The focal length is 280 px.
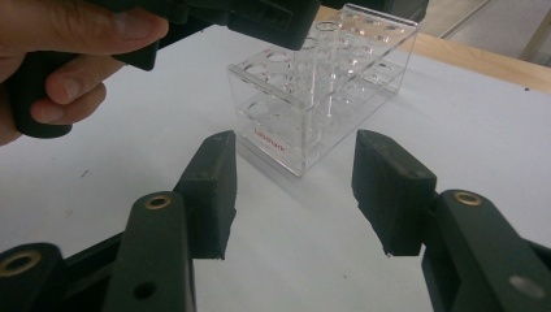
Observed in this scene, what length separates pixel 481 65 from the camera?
0.36 m

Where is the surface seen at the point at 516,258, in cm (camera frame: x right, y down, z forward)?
(4.6, 2.0, 5.4)

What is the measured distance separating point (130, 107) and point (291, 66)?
0.645ft

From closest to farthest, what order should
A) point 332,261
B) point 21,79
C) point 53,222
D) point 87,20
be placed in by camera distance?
point 87,20
point 21,79
point 332,261
point 53,222

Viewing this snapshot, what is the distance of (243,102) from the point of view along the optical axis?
233mm

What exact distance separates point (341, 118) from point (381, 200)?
0.17m

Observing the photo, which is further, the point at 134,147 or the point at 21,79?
the point at 134,147

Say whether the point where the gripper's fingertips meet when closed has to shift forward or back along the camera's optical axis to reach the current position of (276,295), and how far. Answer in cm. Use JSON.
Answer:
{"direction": "forward", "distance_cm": 6.2}

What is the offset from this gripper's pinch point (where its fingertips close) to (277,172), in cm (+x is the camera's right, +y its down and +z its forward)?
(-0.7, 0.7, 12.7)

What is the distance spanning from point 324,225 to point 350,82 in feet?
0.35

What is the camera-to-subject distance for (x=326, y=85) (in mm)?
201

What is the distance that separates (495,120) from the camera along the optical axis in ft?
0.87

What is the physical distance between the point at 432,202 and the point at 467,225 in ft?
0.05

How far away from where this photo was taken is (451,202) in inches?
2.70

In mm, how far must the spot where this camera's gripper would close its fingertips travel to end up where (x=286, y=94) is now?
92

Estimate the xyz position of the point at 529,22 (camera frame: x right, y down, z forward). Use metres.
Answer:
(1.669, -0.874, 1.848)

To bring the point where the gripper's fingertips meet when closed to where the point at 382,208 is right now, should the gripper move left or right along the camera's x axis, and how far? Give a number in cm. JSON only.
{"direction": "right", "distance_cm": 2.4}

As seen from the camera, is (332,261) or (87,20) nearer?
(87,20)

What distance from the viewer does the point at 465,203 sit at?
6.8cm

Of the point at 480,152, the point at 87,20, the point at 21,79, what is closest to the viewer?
the point at 87,20

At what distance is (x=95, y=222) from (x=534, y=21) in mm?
2637

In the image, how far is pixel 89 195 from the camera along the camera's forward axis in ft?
0.77

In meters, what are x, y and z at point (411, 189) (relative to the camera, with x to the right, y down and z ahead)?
(0.036, 0.009, 0.074)

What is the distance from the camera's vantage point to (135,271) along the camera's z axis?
5.3cm

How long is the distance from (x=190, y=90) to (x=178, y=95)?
0.049 ft

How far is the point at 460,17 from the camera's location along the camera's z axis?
1.96 m

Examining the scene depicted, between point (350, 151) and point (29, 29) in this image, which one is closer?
point (29, 29)
